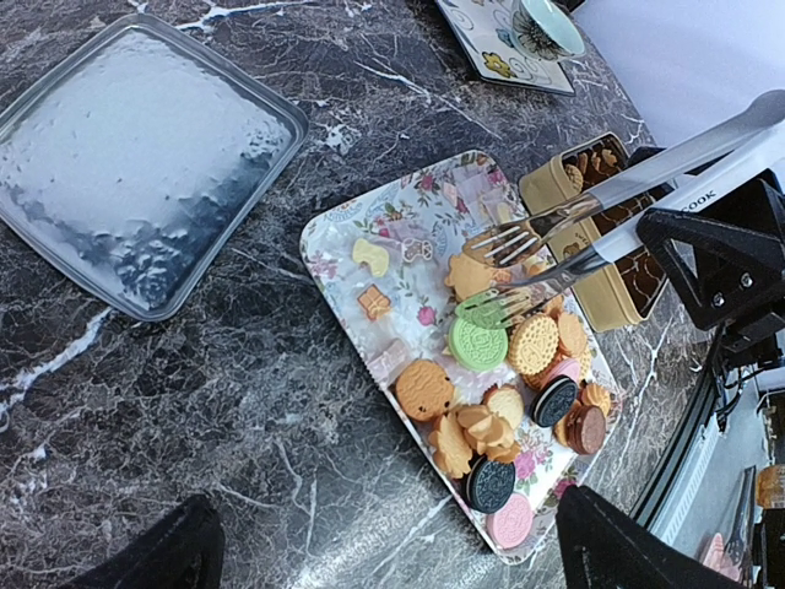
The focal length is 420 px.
Operator: Which way in the onboard image, up or down, gets the tool pointing at the flowery rectangular tray at [421, 215]?
Robot: Up, as the camera sees it.
Operator: How deep is the tan round cookie at [423, 387] relative to the fingertips, in the gripper's pointing direction?
Robot: The tan round cookie at [423, 387]: 16.0cm.
Operator: Looking down from my wrist, is the tan round cookie at [423, 387] off to my left?
Robot: no
Operator: how much do we shift the wrist sideways to center the fingers on the flowery rectangular tray at [421, 215]
Robot: For the flowery rectangular tray at [421, 215]: 2.6cm to the right.
Operator: Say the depth of the flowery rectangular tray at [421, 215].
Robot: Somewhere near 31.9cm.
